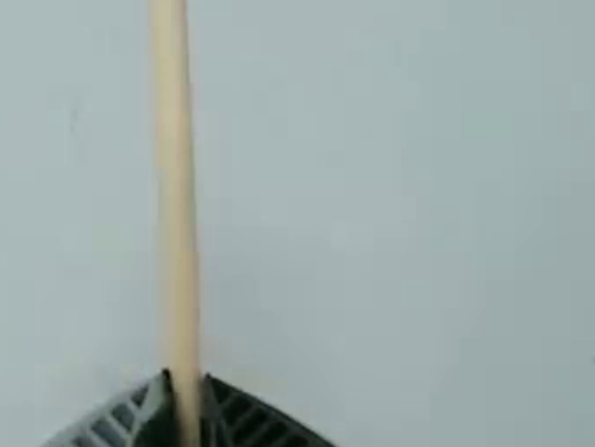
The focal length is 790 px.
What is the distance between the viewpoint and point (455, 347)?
0.373 metres

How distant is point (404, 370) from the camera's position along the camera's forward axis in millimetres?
374

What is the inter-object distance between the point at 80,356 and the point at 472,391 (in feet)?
0.615

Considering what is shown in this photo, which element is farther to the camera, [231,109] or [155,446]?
[231,109]

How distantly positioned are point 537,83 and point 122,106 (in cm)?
15.9

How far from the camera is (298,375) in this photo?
362 millimetres

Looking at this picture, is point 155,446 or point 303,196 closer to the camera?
point 155,446

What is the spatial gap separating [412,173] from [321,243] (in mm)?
47

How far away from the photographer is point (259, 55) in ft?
0.939

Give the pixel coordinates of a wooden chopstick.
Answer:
(164, 95)

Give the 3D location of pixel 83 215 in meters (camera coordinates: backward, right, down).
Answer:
(-0.301, -0.082, -0.003)

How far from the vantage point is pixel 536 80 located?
0.314m

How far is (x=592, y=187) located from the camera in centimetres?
34.4

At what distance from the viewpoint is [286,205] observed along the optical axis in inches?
12.58

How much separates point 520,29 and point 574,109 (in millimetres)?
44

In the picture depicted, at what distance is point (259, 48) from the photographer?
28.5 centimetres

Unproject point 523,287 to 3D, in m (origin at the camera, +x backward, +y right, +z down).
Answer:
(-0.364, 0.102, 0.029)
